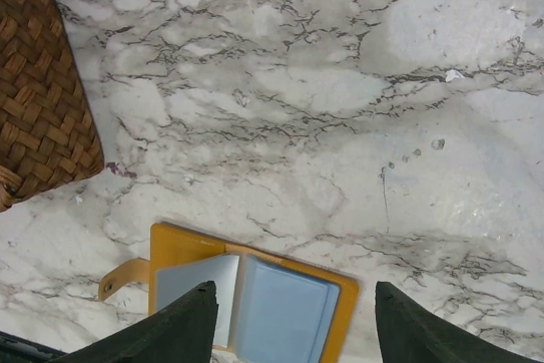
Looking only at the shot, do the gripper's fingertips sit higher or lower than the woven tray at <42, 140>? The gripper's fingertips are lower in the shot.
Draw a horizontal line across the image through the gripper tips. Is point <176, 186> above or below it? Point <176, 186> appears above the gripper tips in the image.
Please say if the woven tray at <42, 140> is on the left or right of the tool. Left for the woven tray at <42, 140>.
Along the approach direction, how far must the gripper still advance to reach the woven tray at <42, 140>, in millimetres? Around 116 mm forward.
